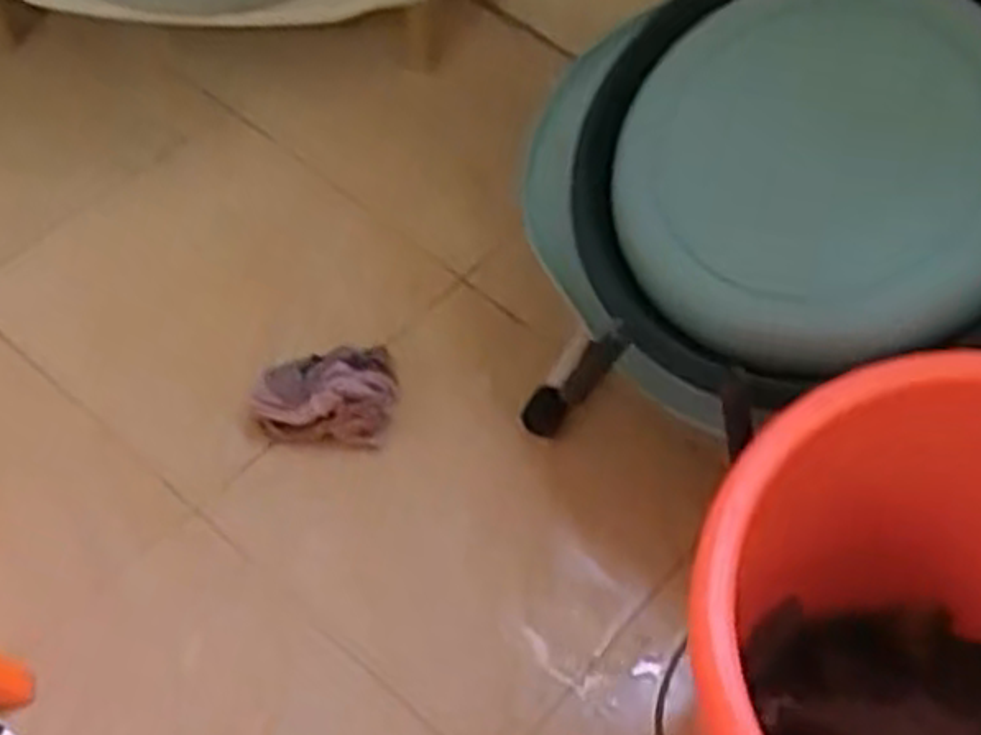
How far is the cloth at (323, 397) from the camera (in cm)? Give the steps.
Edges: (250, 397), (396, 397)
Physical size ≈ 11.6 cm
Size in pixels = 396 - 250 = 146 px
Focal length ≈ 1140 px
Depth = focal length × physical size / size in pixels = 1140 × 11.6 / 146 = 90.6 cm
